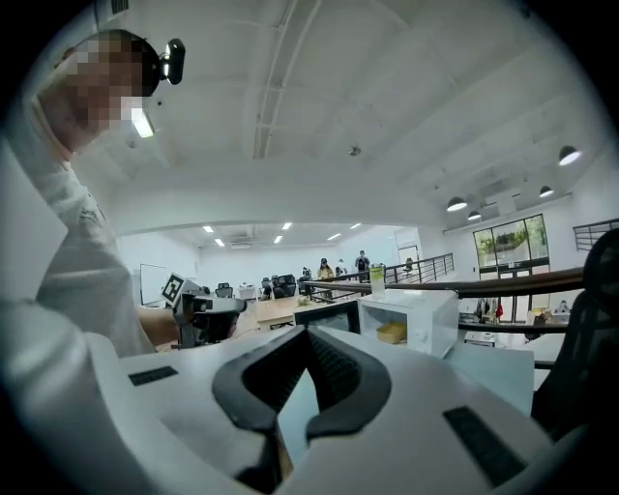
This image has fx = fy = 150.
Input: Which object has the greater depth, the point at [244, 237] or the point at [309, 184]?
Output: The point at [244, 237].
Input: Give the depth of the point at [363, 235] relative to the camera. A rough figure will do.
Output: 5.7 metres.
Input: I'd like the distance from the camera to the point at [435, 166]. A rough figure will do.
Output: 2.9 metres.
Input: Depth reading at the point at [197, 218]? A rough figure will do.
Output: 2.1 metres.
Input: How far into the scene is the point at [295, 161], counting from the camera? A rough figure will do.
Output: 2.7 metres.
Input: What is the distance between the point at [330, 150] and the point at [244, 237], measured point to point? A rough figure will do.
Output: 4.2 metres.
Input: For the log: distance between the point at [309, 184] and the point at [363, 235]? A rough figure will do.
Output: 3.7 metres.
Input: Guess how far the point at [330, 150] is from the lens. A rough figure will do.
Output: 2.7 metres.
